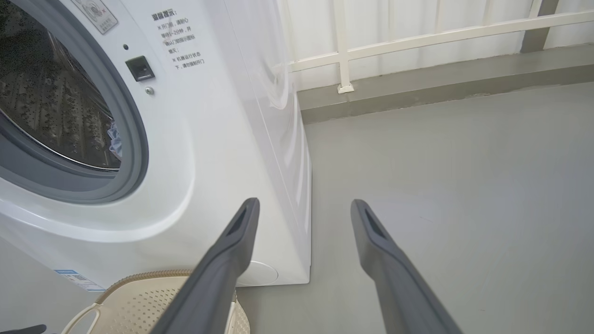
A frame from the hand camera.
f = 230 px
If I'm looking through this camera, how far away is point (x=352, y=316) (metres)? 0.399
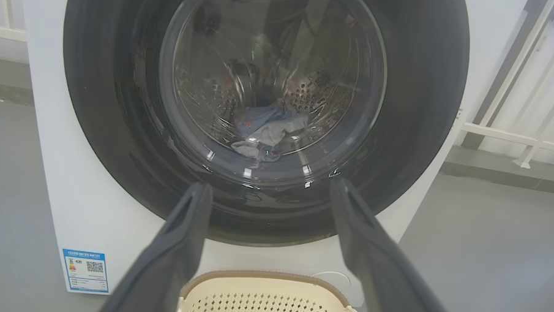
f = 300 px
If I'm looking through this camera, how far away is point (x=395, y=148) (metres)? 0.406
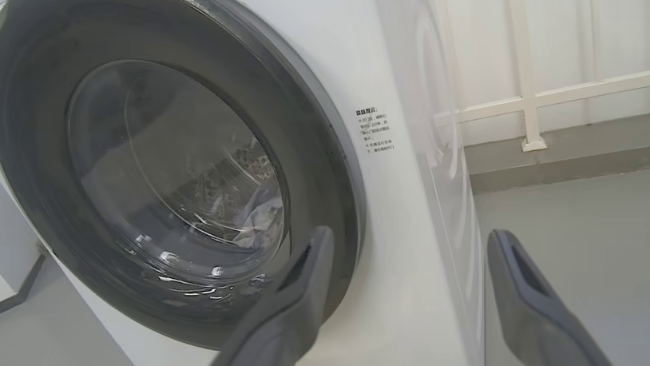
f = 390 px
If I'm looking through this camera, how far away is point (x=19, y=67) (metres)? 0.456
